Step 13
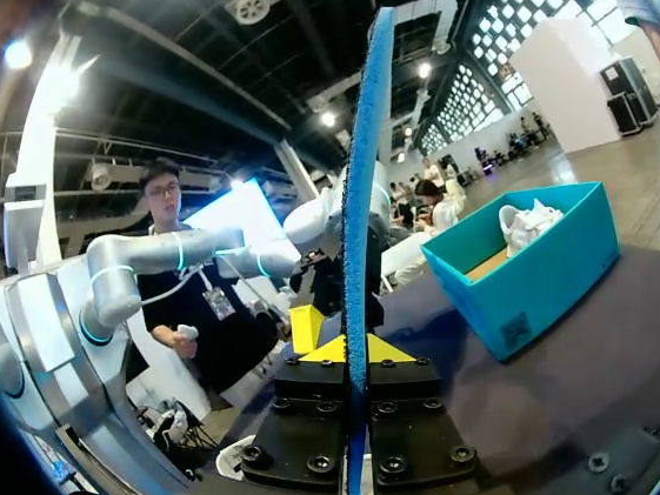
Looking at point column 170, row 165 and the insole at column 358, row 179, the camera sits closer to the insole at column 358, row 179.
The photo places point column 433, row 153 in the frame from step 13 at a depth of 267.9 in.
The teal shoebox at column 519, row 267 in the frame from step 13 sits 9.4 in from the camera.
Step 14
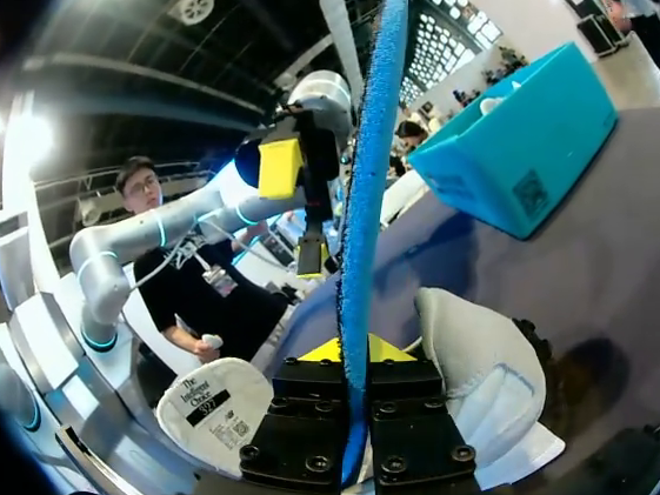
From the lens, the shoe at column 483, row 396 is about 2.4 in away.
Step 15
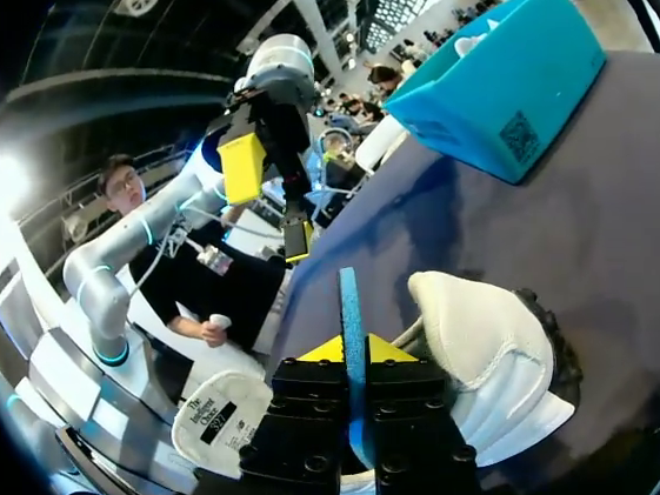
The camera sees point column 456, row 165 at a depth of 13.6 in.
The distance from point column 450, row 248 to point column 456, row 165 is 6.8 in.
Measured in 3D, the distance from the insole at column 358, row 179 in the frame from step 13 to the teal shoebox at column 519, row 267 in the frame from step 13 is 11.2 in.
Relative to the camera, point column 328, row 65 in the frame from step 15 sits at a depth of 232.9 in.
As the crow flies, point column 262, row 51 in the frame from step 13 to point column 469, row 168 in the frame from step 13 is 255.4 in.
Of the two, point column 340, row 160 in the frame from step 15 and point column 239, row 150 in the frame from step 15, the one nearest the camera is point column 239, row 150 in the frame from step 15.
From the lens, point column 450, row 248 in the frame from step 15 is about 10.2 in away.
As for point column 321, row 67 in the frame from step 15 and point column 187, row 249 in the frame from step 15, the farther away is point column 321, row 67 in the frame from step 15.
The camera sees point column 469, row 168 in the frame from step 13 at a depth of 253.5 in.
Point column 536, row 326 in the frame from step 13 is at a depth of 9.5 in.
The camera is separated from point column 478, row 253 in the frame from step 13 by 22.9 in.
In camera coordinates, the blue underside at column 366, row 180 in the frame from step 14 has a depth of 2.7 in.
